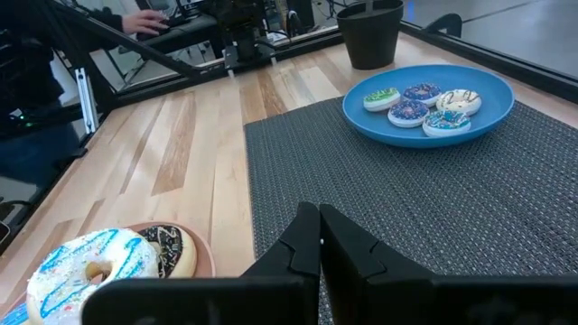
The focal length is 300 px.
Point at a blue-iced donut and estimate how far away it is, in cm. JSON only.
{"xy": [424, 93], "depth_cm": 40.2}
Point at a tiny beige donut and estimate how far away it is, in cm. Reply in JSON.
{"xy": [167, 237], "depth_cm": 26.6}
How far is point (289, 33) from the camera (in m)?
0.797
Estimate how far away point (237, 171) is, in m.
0.395
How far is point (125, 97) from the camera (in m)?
0.734
